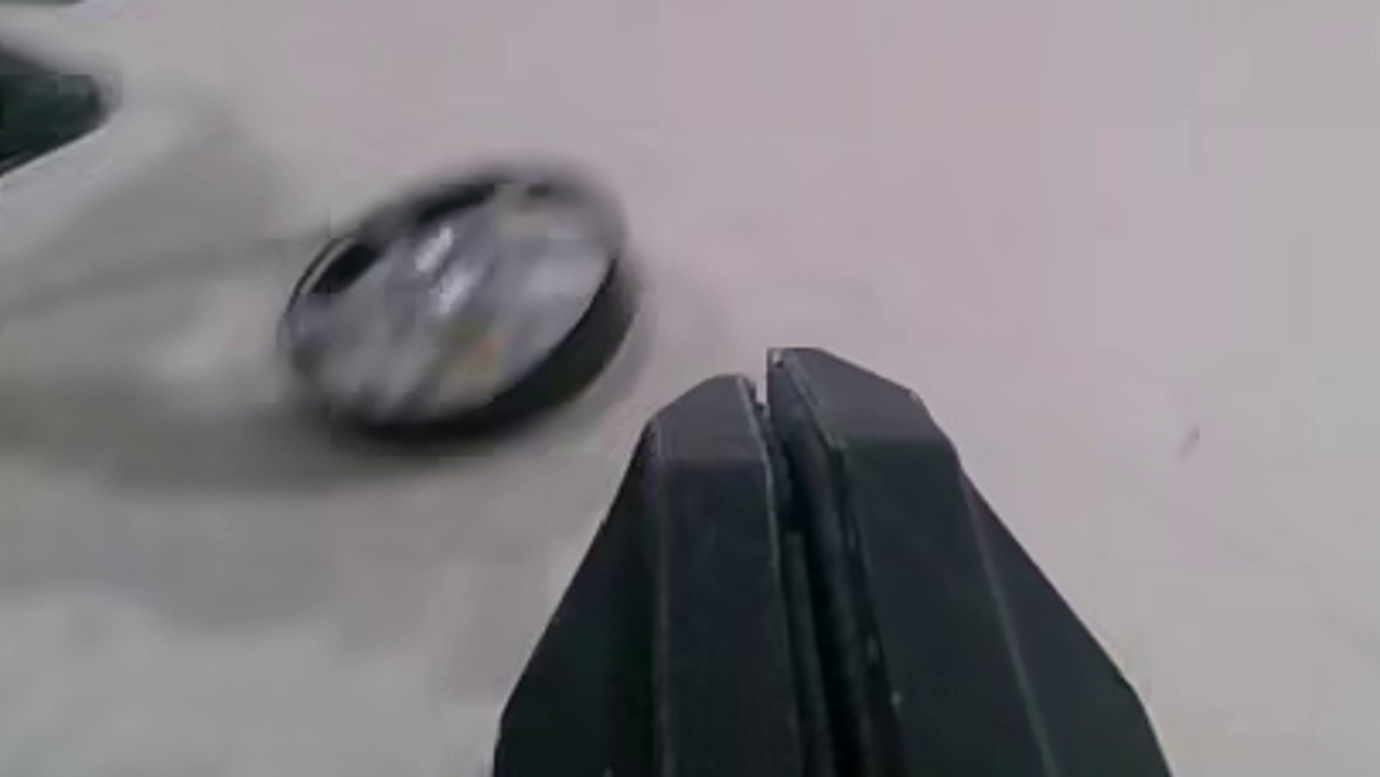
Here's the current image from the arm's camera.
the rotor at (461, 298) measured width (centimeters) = 8
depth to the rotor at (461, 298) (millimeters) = 294
